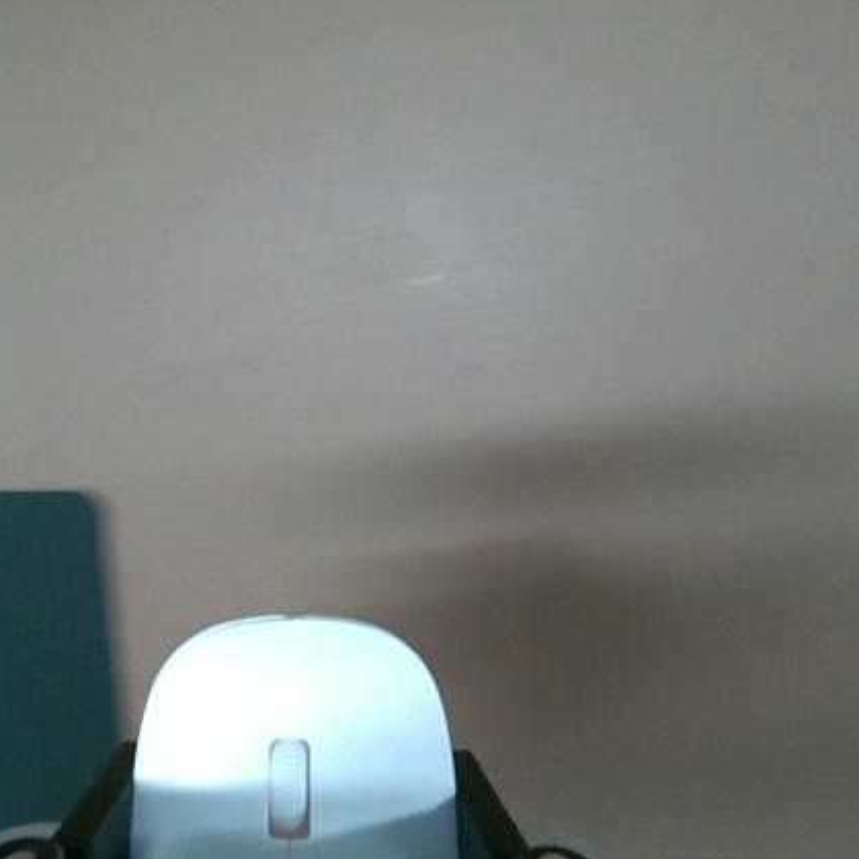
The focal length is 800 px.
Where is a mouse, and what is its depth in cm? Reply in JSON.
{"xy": [296, 831], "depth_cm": 13.3}
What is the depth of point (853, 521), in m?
0.293
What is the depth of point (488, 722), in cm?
33.1
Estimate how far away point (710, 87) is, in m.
0.277
